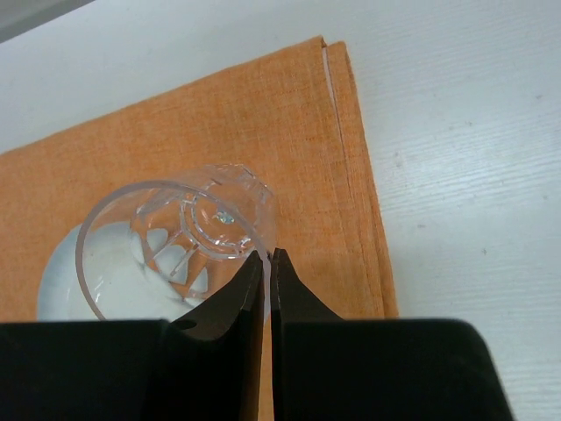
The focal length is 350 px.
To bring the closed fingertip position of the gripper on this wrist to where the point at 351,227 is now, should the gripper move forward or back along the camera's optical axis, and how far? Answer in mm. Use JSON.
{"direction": "forward", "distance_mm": 116}

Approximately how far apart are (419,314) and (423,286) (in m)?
0.02

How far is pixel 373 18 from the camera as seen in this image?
279 mm

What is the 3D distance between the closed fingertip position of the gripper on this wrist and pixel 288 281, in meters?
0.04

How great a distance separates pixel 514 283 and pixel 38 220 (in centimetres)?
44.9

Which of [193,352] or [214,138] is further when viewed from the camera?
[214,138]

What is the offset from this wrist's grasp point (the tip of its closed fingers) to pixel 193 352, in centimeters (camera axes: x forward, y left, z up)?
(-10.9, 0.5, 0.3)

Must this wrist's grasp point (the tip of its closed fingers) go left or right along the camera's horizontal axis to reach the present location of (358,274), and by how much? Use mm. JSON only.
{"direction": "right", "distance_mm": 63}

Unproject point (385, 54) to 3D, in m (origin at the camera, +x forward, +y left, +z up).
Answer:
(0.275, -0.082, 0.127)

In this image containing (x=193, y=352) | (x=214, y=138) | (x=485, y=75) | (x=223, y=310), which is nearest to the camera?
(x=193, y=352)

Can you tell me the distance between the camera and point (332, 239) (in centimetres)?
27.2

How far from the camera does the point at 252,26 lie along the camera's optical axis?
0.31m

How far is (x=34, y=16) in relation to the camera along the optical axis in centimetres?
39.6

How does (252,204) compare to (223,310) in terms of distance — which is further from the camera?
(252,204)

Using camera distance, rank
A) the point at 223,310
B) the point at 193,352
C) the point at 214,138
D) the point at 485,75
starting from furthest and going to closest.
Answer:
the point at 214,138 → the point at 485,75 → the point at 223,310 → the point at 193,352

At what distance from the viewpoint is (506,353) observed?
0.800ft

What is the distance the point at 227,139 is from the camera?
301 millimetres

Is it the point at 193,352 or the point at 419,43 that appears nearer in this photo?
the point at 193,352

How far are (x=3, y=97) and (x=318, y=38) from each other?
385 mm

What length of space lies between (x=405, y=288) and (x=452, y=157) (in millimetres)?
106

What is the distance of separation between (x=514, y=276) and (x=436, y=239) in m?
0.06

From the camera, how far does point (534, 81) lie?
0.807 feet

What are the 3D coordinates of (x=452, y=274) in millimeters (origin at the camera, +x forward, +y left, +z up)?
(256, -127, -45)

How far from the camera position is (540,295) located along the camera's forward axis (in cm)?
23.9

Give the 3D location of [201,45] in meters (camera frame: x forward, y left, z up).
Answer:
(0.325, 0.077, 0.159)

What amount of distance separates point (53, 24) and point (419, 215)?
0.44m

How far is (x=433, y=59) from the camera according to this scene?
265 mm
